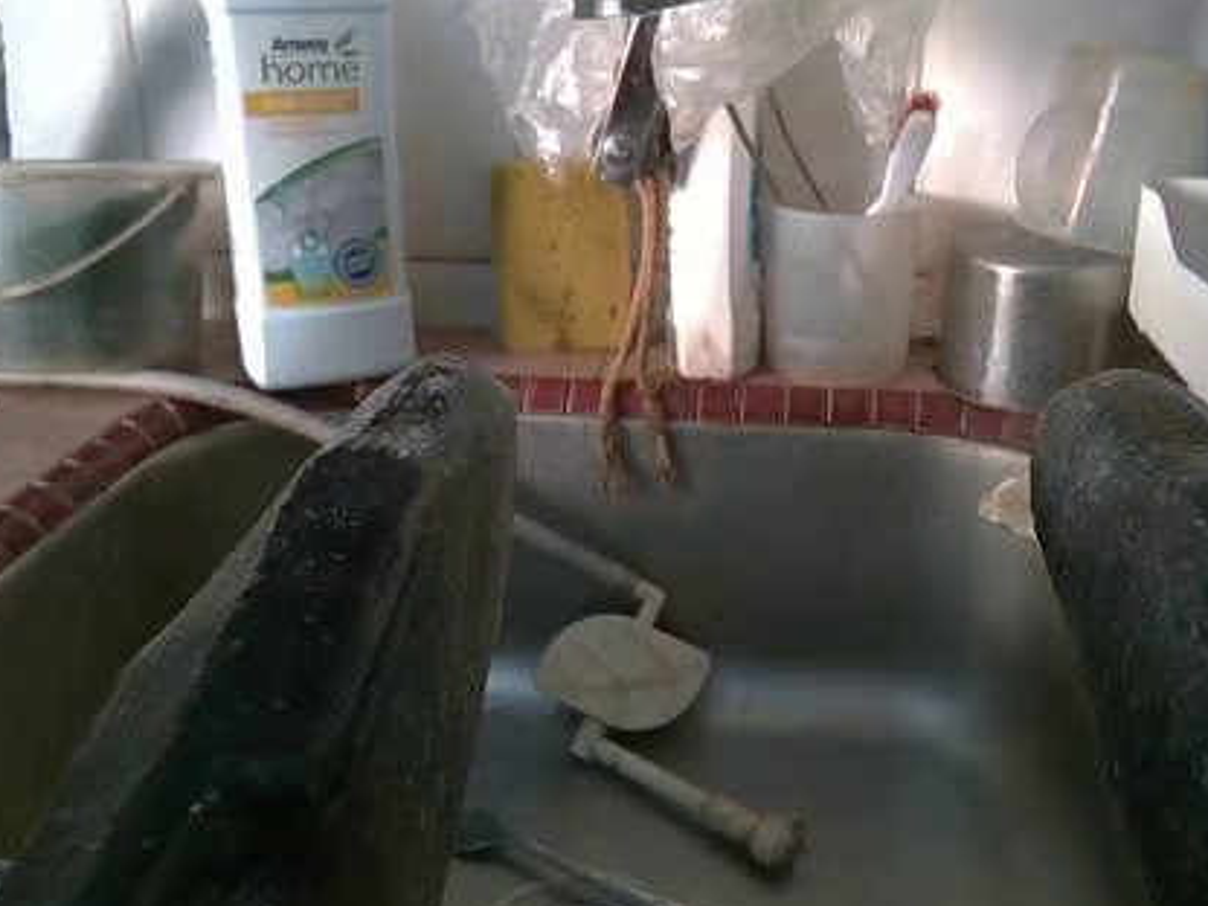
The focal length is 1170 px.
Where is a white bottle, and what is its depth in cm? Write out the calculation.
Location: (317, 137)
Opposite edges: (219, 118), (392, 106)
Size in pixels = sqrt((392 - 219)^2 + (118 - 106)^2) = 173 px
Actual size: about 7.2 cm
Depth = focal length * actual size / size in pixels = 1170 * 7.2 / 173 = 48.7 cm
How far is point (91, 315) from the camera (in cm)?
50.1
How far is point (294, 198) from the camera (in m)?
0.498
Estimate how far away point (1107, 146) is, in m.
0.506
